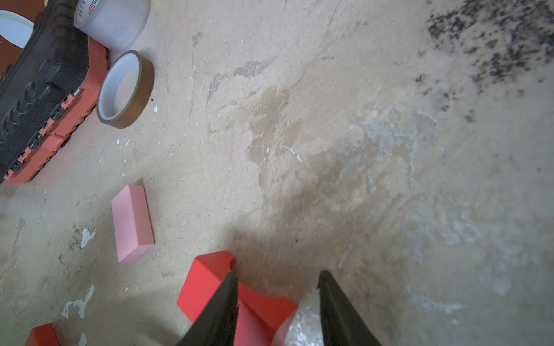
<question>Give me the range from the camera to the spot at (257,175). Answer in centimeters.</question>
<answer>14.5</answer>
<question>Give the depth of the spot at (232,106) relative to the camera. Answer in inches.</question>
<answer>6.7</answer>
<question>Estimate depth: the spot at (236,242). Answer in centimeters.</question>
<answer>14.1</answer>
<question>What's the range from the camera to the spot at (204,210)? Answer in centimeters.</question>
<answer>16.0</answer>
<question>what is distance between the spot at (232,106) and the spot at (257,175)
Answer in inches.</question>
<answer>2.6</answer>
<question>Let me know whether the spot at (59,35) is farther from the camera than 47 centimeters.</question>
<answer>No</answer>
